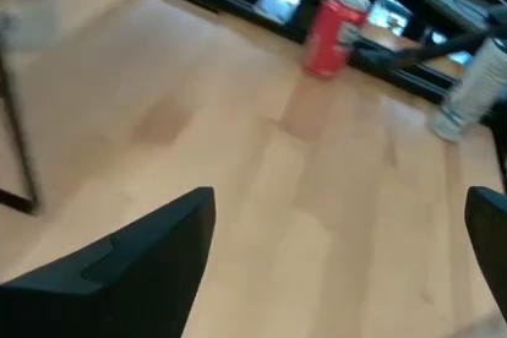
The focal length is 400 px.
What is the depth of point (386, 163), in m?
0.51
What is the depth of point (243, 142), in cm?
45.4
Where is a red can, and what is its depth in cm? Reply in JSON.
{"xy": [341, 17], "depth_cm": 51.5}
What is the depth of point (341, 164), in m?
0.48
